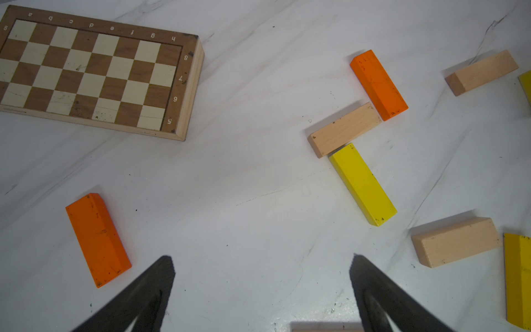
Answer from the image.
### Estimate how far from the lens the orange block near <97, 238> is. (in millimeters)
195 mm.

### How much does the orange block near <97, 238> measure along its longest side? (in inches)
3.5 in.

